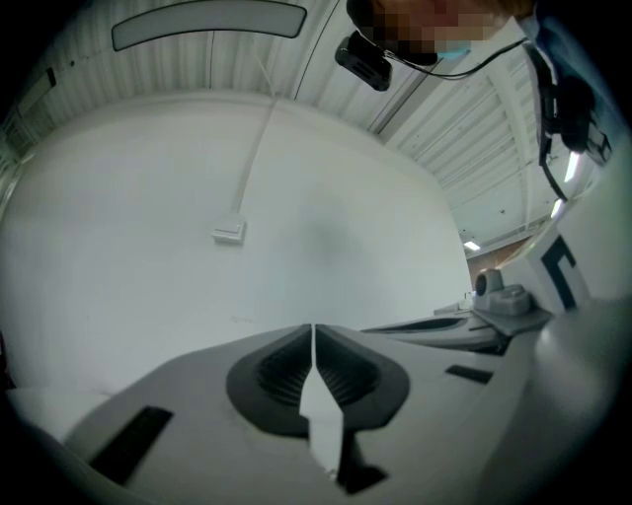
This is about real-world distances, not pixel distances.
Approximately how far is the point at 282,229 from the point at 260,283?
0.199 m

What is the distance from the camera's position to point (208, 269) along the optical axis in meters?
0.380

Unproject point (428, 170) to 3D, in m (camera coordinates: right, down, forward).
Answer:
(1.493, -1.108, 1.568)

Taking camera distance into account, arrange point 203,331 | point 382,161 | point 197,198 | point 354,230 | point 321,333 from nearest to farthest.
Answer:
point 321,333
point 203,331
point 197,198
point 354,230
point 382,161

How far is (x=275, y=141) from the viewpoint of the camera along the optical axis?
2.083ft

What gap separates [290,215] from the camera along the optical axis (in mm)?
534

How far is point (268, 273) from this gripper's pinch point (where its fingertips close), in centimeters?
36.7

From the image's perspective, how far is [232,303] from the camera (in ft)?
1.241

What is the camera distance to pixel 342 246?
0.577 meters

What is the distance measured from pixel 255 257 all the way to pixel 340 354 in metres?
0.420

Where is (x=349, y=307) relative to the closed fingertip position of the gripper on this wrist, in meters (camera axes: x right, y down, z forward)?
(0.108, 0.142, 0.395)

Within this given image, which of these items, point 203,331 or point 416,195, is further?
point 416,195

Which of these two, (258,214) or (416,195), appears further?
(416,195)

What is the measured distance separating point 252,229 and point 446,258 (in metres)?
1.332

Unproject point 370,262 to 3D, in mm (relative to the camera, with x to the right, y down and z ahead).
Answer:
(230, 44, 609)

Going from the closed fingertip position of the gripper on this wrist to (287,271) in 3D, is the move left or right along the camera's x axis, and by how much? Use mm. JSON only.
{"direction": "left", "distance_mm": 99}

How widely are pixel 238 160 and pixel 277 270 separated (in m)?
0.499

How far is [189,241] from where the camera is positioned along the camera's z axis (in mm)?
378

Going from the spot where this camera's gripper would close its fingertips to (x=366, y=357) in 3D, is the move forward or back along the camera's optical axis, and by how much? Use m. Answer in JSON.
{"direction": "back", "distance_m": 0.049}

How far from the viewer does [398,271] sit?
662mm

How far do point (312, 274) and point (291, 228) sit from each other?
0.587ft

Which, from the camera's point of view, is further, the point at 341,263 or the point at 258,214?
the point at 341,263

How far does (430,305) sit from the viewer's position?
0.696 meters

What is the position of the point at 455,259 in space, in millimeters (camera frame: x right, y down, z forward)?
(1237, 65, 1039)

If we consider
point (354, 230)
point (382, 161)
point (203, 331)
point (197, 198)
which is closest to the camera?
point (203, 331)

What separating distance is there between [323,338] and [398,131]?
1664mm

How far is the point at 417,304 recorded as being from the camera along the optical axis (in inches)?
25.61
